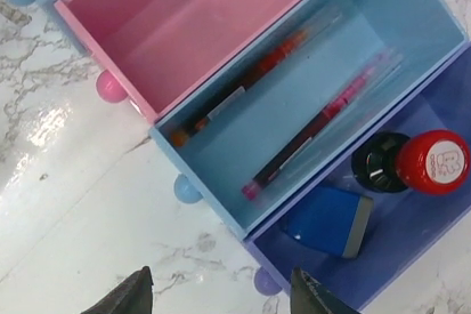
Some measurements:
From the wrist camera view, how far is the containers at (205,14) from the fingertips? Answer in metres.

Around 0.212 metres, I'd say.

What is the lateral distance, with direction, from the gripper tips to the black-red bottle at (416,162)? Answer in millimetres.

Looks like 106 millimetres to the right.

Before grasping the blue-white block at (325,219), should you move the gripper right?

yes

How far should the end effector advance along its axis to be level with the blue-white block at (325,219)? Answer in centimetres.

Around 10.6 centimetres to go.

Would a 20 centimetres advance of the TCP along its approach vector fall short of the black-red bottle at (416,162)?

no

